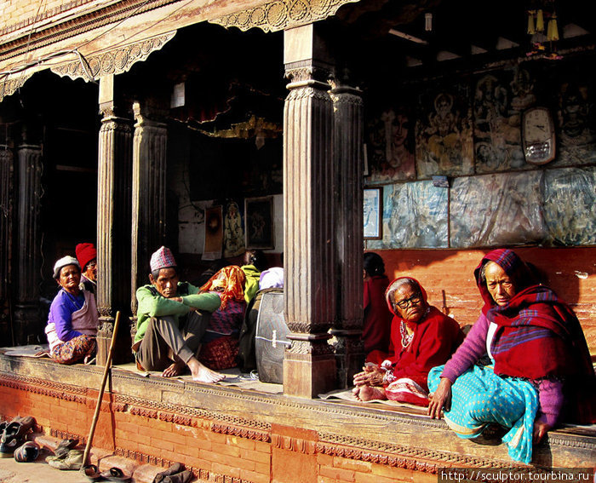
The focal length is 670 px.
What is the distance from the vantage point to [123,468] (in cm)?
685

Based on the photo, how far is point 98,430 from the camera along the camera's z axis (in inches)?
295

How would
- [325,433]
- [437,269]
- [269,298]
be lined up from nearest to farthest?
[325,433]
[269,298]
[437,269]

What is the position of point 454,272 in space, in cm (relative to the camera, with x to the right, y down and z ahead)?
(183, 36, 779)

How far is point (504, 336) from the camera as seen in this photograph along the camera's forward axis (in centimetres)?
451

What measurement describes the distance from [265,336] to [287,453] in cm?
114

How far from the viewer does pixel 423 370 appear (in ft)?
17.0

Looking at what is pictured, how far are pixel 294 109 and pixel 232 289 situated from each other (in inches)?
96.6

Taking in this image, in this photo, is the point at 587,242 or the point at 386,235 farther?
the point at 386,235

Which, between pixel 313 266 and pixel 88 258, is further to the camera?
pixel 88 258

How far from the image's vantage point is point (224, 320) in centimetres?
710

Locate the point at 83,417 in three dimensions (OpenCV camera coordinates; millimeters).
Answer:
(-2472, 2035, 7695)

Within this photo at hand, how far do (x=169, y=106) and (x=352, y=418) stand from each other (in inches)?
178

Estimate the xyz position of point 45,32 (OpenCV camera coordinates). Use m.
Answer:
(-3.13, -2.59, 8.27)

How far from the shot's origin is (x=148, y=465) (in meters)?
6.74

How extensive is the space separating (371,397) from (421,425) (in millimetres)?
629

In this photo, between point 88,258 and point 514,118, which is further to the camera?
point 88,258

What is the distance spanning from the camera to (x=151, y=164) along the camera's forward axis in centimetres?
775

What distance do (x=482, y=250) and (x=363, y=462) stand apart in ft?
11.0

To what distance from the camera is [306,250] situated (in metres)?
5.64

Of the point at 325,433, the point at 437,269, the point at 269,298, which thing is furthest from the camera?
the point at 437,269

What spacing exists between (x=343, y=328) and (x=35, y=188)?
651cm

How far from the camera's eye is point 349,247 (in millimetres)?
5871
